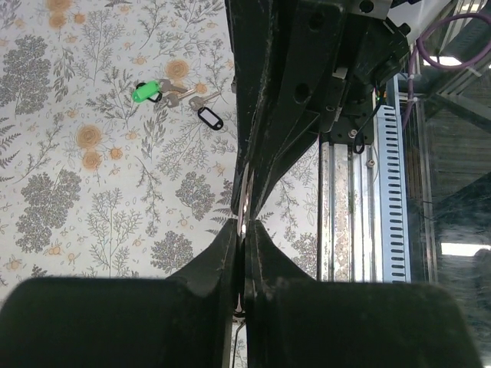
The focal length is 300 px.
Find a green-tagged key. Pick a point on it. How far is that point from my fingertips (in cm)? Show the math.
Where the fingertips would meet: at (239, 225), depth ≈ 14.9 cm
Green-tagged key: at (146, 90), depth ≈ 48.5 cm
Ahead = object depth − fingertip depth = 48.5 − 14.9 = 33.6 cm
Right of the fingertips ≈ -16.2 cm
Down from the fingertips ≈ -17.8 cm
Total distance = √(ahead² + right² + down²) = √(33.6² + (-16.2)² + (-17.8)²) = 41.3 cm
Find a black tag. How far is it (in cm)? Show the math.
Position in the image: (207, 115)
Opposite edges: (200, 109), (221, 127)
Size in pixels = √((221 − 200)² + (127 − 109)²) = 28 px
True size ≈ 4.6 cm
Distance from the camera = focal length × true size ÷ size in pixels = 300 × 4.6 ÷ 28 = 49.3 cm
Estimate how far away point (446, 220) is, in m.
0.445
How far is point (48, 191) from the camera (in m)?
0.448
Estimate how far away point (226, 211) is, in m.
0.444
